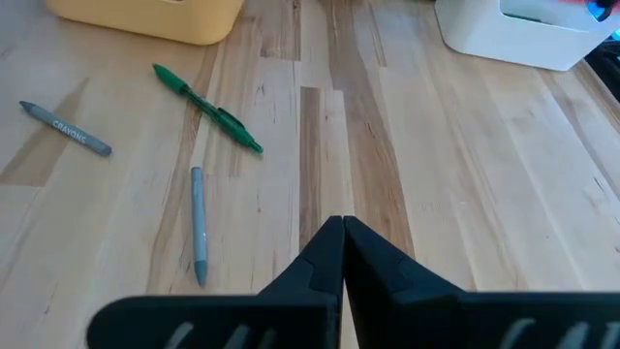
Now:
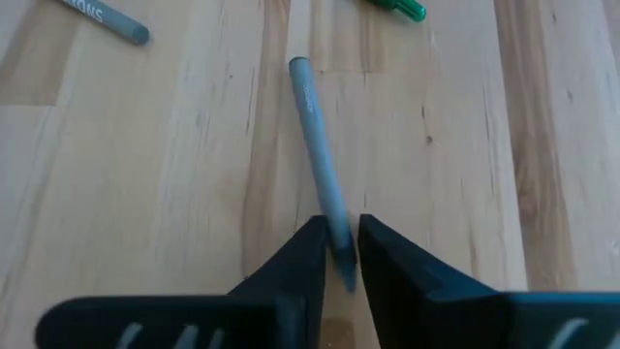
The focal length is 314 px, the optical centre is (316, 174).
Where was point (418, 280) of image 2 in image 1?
on the gripper
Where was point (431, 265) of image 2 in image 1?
on the gripper
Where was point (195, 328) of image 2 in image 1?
on the gripper
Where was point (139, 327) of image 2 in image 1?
on the gripper
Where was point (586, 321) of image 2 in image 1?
on the gripper
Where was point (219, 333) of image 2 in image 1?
on the gripper
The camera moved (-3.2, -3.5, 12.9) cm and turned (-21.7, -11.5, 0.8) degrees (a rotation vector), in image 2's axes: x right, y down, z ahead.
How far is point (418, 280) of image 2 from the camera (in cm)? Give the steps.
In image 1: it moves with the camera, so can't triangulate
Depth ≈ 6.3 cm
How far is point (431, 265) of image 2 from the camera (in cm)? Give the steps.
In image 1: it moves with the camera, so can't triangulate
Depth ≈ 7.0 cm
